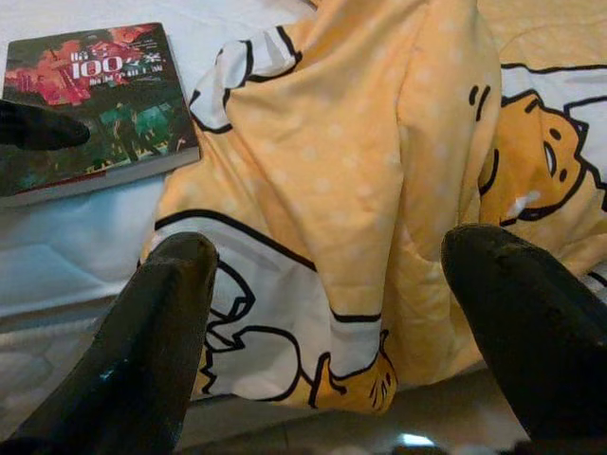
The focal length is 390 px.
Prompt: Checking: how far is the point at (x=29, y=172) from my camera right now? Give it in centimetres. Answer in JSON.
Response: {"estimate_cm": 28}

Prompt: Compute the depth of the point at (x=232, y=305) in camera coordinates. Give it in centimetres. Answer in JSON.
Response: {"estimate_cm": 30}

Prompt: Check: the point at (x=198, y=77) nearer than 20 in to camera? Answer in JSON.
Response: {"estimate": true}

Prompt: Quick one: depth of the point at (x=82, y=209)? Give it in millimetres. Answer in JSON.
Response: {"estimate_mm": 289}

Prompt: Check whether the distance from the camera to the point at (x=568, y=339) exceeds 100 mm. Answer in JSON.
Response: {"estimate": false}

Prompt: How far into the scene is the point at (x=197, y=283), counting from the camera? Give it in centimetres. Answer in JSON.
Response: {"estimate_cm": 9}

